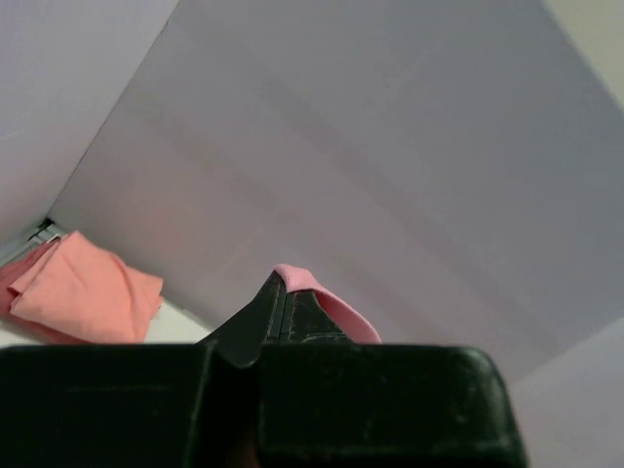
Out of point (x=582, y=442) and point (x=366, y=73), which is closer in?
point (x=366, y=73)
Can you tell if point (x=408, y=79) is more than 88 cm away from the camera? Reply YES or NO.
NO
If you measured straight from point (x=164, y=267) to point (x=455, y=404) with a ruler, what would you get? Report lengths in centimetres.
94.3
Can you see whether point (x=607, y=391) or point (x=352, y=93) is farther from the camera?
point (x=607, y=391)
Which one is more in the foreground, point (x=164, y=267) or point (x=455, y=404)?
point (x=455, y=404)
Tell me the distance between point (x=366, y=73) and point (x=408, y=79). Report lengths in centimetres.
7.8
